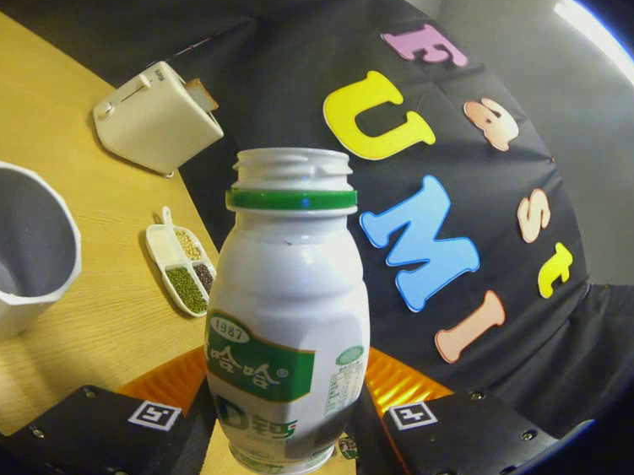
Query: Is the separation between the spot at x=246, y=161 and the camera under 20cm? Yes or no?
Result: yes
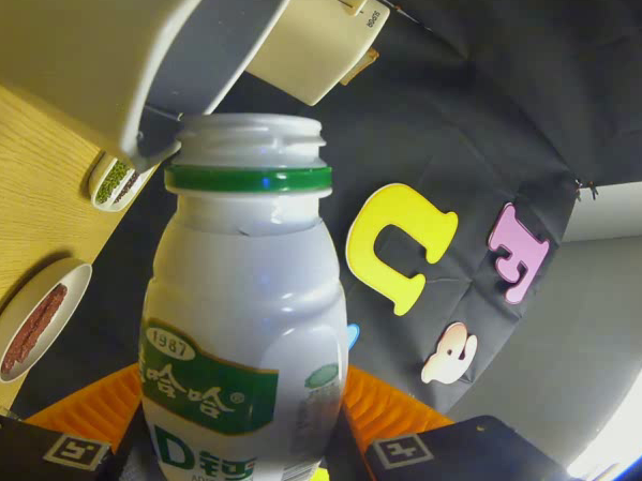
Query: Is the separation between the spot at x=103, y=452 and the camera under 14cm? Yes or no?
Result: yes
